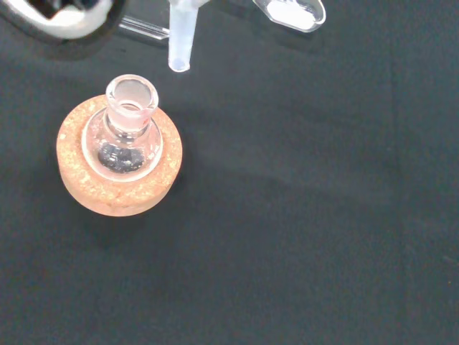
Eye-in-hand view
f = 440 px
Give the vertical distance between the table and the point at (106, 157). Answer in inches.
1.4 inches.
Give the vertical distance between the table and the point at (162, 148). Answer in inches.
1.4 inches.
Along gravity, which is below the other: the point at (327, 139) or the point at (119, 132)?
The point at (327, 139).
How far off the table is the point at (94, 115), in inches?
1.5 inches.
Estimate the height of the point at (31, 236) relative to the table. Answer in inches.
0.0 inches.
